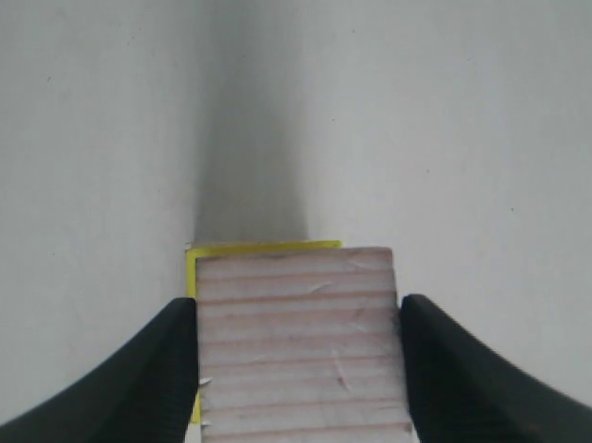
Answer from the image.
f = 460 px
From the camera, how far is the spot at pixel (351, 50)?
Its depth is about 13.5 inches.

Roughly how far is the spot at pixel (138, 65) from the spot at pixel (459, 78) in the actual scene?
Roughly 9.3 inches in a straight line.

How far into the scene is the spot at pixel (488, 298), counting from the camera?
That's 12.9 inches.

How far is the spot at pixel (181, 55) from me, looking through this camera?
About 12.6 inches from the camera.

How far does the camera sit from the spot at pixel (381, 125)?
13.2 inches.

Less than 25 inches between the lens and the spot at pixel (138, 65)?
yes

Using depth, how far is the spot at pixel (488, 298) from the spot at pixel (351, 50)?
My estimate is 8.0 inches.

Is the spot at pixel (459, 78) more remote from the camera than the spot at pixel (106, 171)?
yes

